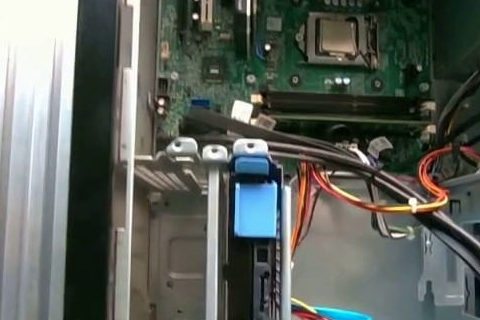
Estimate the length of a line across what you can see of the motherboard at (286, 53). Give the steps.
Actual span ≈ 25.1 cm
Edge pixels: (158, 53), (430, 53)
Apparent span = 430 − 158 = 272 px
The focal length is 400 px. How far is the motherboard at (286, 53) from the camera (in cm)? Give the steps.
Depth = focal length × actual span / apparent span = 400 × 25.1 / 272 = 36.9 cm
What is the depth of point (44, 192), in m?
0.354
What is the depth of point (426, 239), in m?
0.313
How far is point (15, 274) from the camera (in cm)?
34.6
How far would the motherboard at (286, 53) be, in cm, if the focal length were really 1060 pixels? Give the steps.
Depth = focal length × actual span / apparent span = 1060 × 25.1 / 272 = 97.8 cm
